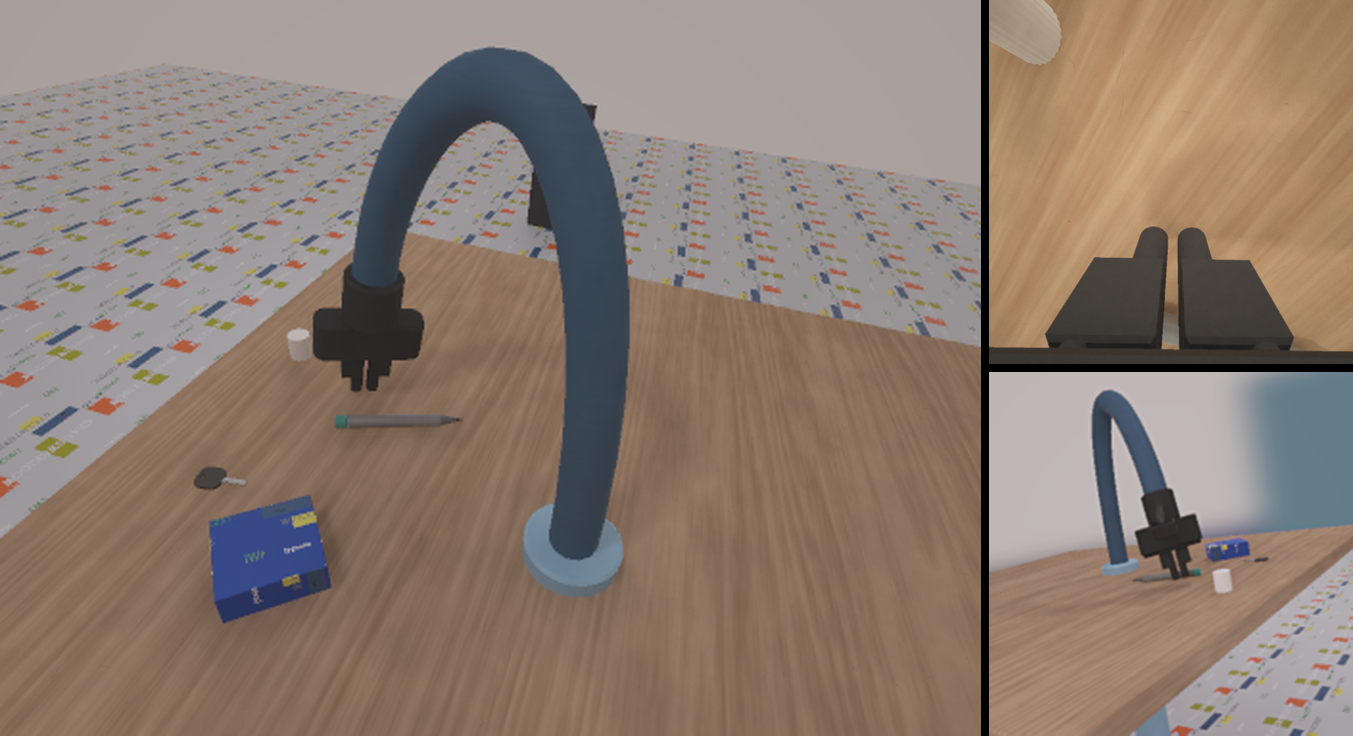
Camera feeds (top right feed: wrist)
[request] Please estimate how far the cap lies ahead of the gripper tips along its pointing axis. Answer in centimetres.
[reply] 1.0
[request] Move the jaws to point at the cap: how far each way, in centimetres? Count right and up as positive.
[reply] (-5.8, 8.8)
